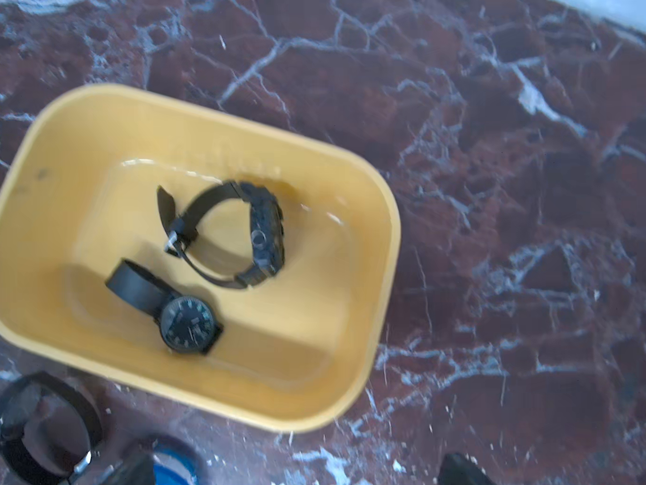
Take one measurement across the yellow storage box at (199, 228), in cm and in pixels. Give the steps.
Real size ≈ 16.5 cm
Edge pixels: (148, 391), (235, 118)
Size in pixels = sqrt((235 - 148)^2 + (391 - 118)^2) = 287 px
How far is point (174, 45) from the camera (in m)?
0.290
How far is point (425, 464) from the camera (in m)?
0.238
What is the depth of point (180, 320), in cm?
23.8
